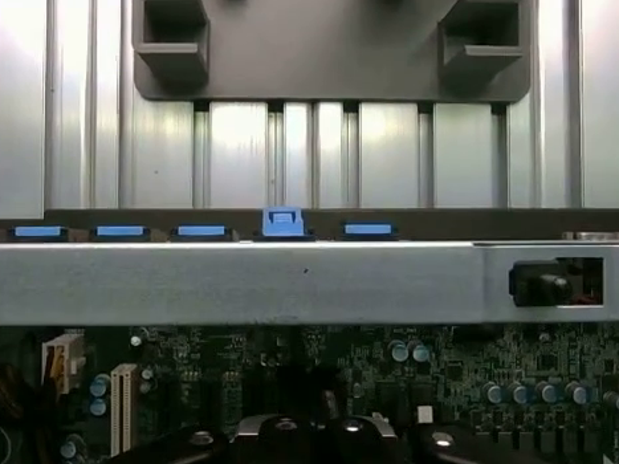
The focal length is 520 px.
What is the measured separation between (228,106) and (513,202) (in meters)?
0.16

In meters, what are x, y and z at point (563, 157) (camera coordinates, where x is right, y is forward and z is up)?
(0.136, 0.286, 0.040)

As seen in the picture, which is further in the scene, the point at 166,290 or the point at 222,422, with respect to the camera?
the point at 222,422

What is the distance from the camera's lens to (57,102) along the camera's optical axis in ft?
0.89

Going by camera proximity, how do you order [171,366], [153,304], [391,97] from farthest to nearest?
[391,97] → [171,366] → [153,304]

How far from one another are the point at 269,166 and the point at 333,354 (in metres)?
0.10

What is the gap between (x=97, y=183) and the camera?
0.27 metres

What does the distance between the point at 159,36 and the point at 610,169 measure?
0.25m

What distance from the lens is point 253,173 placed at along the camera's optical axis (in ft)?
0.91

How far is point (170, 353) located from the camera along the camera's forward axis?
25.3 centimetres

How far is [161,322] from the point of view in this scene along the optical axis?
0.10 m

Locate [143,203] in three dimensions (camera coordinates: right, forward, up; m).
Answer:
(-0.088, 0.272, 0.015)

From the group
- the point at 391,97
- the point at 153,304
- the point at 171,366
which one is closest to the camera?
the point at 153,304

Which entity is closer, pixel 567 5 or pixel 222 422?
pixel 222 422

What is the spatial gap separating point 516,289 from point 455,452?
0.04 m

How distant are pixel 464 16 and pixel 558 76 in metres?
0.07

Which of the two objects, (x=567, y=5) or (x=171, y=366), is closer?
(x=171, y=366)

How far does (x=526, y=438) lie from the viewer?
25.9cm

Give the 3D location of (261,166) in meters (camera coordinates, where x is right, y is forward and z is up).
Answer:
(-0.026, 0.277, 0.035)

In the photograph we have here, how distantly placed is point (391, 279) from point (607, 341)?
0.685 feet

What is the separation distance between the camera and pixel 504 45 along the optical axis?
253 mm

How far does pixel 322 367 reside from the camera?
254mm

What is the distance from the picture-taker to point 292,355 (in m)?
0.26
